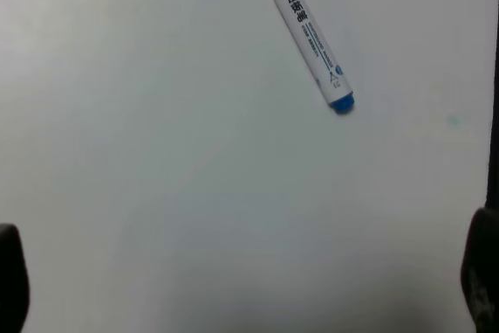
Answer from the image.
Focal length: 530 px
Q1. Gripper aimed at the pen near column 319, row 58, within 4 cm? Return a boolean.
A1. false

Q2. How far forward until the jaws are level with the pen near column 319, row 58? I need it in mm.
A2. approx. 199 mm

